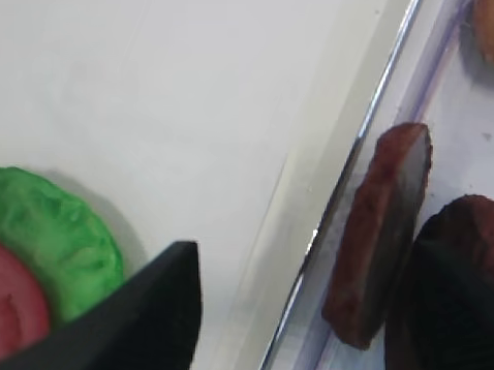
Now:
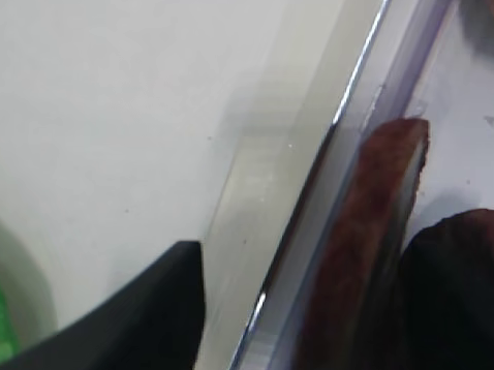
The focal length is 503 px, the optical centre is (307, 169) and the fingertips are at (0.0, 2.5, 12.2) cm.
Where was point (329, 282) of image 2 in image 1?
[354, 225]
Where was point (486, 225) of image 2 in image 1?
[472, 203]
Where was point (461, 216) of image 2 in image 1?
[457, 201]
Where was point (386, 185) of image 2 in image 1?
[392, 161]
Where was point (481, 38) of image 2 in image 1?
[477, 72]
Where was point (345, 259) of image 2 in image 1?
[365, 211]
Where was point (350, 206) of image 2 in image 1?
[369, 176]
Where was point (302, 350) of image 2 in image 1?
[336, 271]
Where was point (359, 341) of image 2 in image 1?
[375, 274]
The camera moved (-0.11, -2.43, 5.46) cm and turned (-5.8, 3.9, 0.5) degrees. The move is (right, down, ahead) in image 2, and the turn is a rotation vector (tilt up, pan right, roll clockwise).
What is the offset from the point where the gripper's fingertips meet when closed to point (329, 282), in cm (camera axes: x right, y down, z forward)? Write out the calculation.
Same point in image 1: (354, 225)
Lens distortion: small
With the camera's turn undone = (354, 225) rotated by (5.8, -3.9, -0.5) degrees = (320, 173)
Shift in y = 173 - 282 = -109 px
Pixels from centre = 173 - 169 = 4 px
Depth = (focal length * move down - pixels from centre * move ahead) / shift = (503 * (-2.43) - 4 * 5.46) / (-109) = (-1222.29 - 21.84) / (-109) = -1244.13 / (-109) = 11.4 cm
Right of the camera = (x - centre x) * depth / focal length = (329 - 307) * 11.4 / 503 = 0.5 cm
Down from the camera = (y - centre y) * depth / focal length = (282 - 169) * 11.4 / 503 = 2.6 cm
From the fingertips = (right, down, depth) - fingertips = (0.5, 2.6, 11.4) - (0.0, 2.5, 12.2) = (0.5, 0.1, -0.8) cm
Between the fingers? yes
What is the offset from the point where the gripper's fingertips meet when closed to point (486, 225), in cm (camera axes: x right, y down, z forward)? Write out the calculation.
Same point in image 1: (472, 203)
Lens distortion: small
With the camera's turn undone = (472, 203) rotated by (5.8, -3.9, -0.5) degrees = (435, 151)
Shift in y = 151 - 225 = -74 px
Pixels from centre = 151 - 169 = -18 px
Depth = (focal length * move down - pixels from centre * move ahead) / shift = (503 * (-2.43) - (-18) * 5.46) / (-74) = (-1222.29 - (-98.28)) / (-74) = -1124.01 / (-74) = 15.2 cm
Right of the camera = (x - centre x) * depth / focal length = (486 - 307) * 15.2 / 503 = 5.4 cm
Down from the camera = (y - centre y) * depth / focal length = (225 - 169) * 15.2 / 503 = 1.7 cm
From the fingertips = (right, down, depth) - fingertips = (5.4, 1.7, 15.2) - (0.0, 2.5, 12.2) = (5.4, -0.8, 3.0) cm
Between the fingers? no
